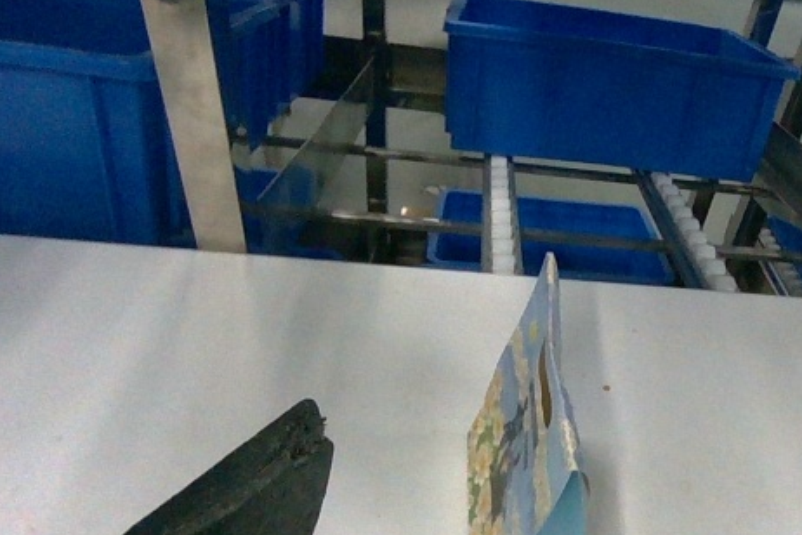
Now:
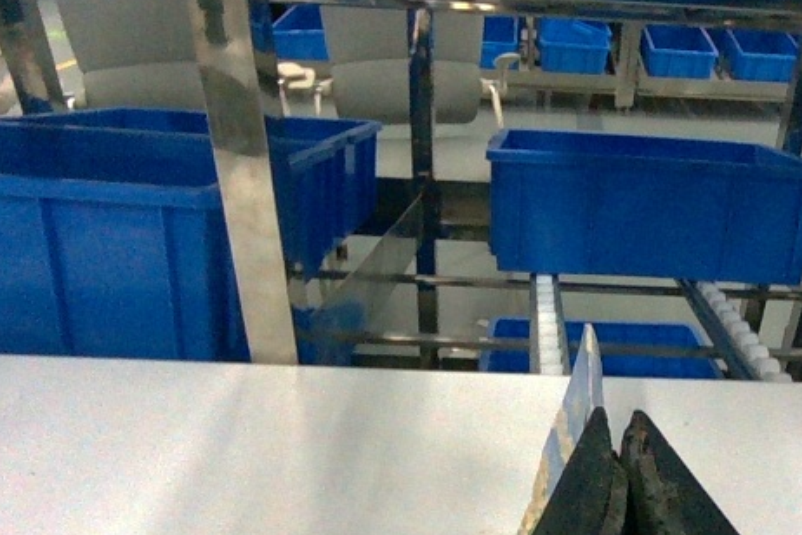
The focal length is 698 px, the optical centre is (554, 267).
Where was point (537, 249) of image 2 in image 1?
[493, 130]
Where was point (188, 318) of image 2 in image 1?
[125, 196]
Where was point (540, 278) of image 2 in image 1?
[495, 161]
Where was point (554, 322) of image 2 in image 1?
[508, 209]
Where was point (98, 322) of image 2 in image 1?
[25, 194]
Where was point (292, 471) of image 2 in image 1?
[244, 365]
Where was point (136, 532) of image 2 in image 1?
[87, 422]
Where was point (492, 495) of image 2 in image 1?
[443, 395]
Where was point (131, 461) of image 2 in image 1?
[75, 349]
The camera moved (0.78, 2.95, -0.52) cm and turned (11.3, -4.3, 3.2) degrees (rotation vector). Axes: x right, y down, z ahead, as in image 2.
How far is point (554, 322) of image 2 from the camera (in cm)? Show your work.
In image 1: (508, 209)
Lens distortion: small
With the camera's turn undone = (508, 209) rotated by (-11.3, 4.3, -3.2) degrees = (561, 348)
Parallax in y = 348 - 322 = 26 px
Pixels from centre = 348 - 267 = 81 px
Depth = (focal length × move down - pixels from centre × move ahead) / parallax = (698 × 2.95 - 81 × (-0.52)) / 26 = (2059.1 - (-42.12)) / 26 = 2101.22 / 26 = 80.8 cm
